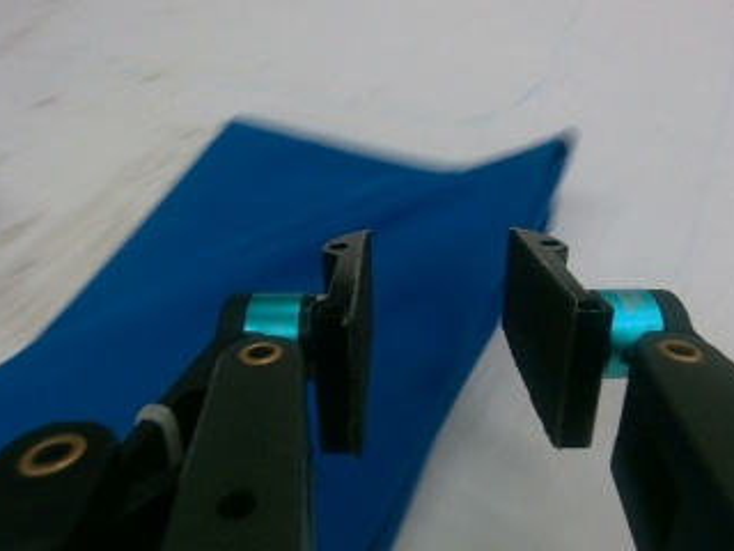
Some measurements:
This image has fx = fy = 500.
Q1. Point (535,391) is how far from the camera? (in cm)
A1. 9.4 cm

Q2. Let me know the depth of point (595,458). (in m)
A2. 0.132 m

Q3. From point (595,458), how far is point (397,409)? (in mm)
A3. 56 mm

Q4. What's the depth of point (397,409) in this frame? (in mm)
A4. 149 mm

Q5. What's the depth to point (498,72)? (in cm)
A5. 22.8 cm

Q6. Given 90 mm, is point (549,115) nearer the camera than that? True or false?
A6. false

